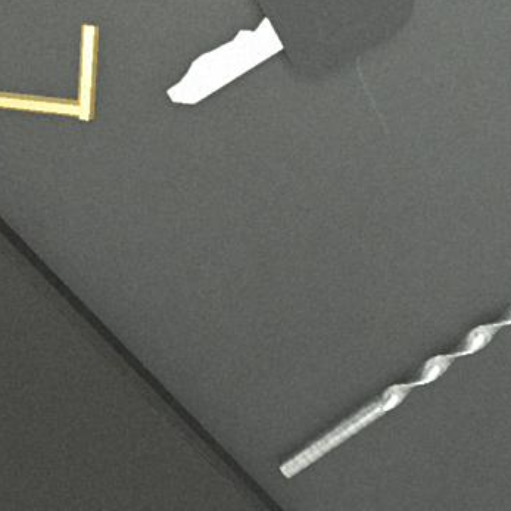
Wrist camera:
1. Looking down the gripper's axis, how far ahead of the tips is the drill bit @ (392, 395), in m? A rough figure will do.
About 0.05 meters.
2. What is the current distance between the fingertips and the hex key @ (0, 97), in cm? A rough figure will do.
Around 8 centimeters to the hex key @ (0, 97).
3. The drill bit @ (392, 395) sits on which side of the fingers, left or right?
For the drill bit @ (392, 395), it's right.
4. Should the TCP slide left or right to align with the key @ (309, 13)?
The key @ (309, 13)? right.
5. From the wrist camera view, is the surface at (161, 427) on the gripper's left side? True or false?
True
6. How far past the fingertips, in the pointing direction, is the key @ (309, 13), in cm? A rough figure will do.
Approx. 5 centimeters.
